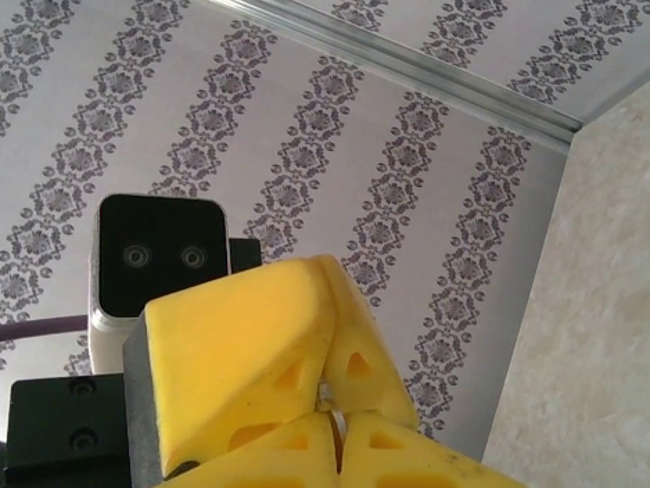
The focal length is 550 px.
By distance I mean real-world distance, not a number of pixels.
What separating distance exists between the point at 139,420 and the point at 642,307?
18.19 inches

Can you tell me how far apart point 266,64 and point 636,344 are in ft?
1.92

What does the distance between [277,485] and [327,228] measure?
67.3 cm

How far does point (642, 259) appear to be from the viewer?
1.571 ft

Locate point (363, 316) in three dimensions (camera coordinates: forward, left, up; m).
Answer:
(0.094, -0.007, -0.012)

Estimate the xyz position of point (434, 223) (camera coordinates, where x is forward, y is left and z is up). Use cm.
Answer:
(76.0, -15.3, 2.8)

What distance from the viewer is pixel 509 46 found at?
0.69m

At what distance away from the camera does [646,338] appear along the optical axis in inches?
17.09

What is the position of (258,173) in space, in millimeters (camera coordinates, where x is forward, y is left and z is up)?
(746, 90, 96)

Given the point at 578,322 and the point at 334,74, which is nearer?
the point at 578,322

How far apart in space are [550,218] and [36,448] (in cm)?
68.7

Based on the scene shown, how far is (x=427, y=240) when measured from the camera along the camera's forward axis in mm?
754

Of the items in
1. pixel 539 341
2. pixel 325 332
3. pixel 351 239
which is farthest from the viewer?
pixel 351 239

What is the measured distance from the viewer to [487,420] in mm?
712

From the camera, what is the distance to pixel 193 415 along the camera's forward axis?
88 millimetres

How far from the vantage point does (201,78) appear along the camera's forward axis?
76.2cm

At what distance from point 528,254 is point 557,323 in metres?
0.18

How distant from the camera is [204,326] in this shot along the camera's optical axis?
96 mm

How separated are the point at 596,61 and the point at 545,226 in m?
0.23

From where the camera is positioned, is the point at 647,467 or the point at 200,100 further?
the point at 200,100

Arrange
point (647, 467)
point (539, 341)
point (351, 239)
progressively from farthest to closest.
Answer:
point (351, 239) → point (539, 341) → point (647, 467)

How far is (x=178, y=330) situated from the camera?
98 millimetres

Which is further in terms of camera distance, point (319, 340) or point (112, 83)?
point (112, 83)
